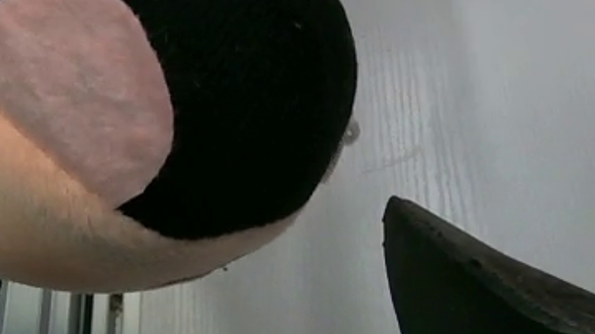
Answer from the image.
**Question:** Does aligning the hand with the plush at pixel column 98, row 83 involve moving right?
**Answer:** No.

